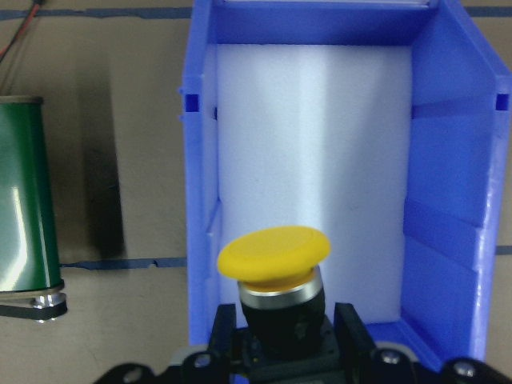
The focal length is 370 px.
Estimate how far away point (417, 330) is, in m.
0.331
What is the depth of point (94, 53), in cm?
34.2
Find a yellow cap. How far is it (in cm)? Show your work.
Pixel: (276, 256)
Opposite edges: (217, 263), (329, 250)
Apparent size = √((329 − 217)² + (263 − 250)²) = 113 px
True size ≈ 4.1 cm
Distance from the camera = focal length × true size / apparent size = 370 × 4.1 / 113 = 13.4 cm
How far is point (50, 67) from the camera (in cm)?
34.2
